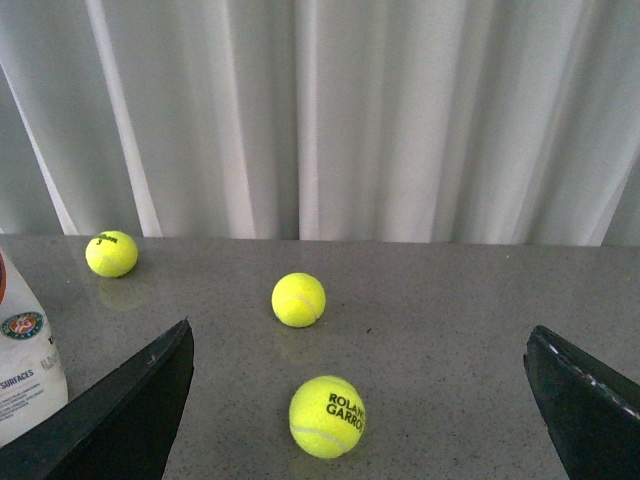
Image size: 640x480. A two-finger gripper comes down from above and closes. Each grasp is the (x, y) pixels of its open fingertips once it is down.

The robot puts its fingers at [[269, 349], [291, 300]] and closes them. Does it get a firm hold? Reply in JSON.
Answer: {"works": false, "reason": "finger_hits_object"}

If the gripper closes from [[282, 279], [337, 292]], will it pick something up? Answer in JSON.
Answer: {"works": false, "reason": "slips"}

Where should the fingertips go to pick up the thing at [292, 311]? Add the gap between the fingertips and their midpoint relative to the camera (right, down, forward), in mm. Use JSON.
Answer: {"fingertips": [[266, 299], [331, 303]], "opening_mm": 82, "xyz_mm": [-27, 71, 501]}

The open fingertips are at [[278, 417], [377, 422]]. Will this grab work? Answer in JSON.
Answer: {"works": true}

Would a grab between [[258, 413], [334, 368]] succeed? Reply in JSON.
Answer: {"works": false, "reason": "slips"}

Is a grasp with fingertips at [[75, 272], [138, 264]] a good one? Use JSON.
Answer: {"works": false, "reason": "misses"}

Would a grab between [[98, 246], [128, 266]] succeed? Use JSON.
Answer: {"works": true}

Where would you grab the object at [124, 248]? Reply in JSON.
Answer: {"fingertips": [[83, 264], [141, 246]]}

